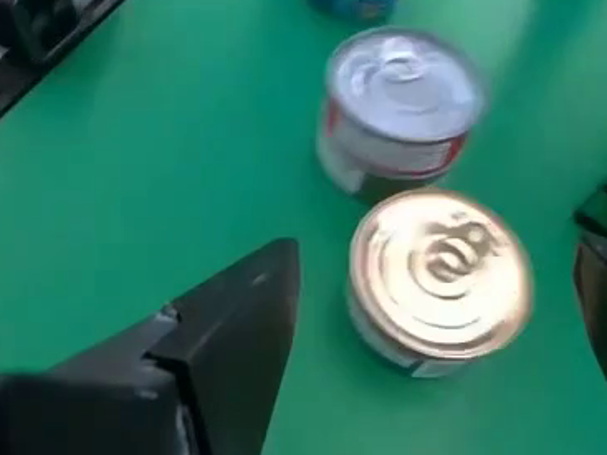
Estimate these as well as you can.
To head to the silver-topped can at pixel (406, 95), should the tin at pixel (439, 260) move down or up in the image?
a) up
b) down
a)
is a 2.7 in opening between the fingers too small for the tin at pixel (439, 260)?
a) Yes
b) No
a)
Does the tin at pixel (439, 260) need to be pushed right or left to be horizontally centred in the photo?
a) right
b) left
b)
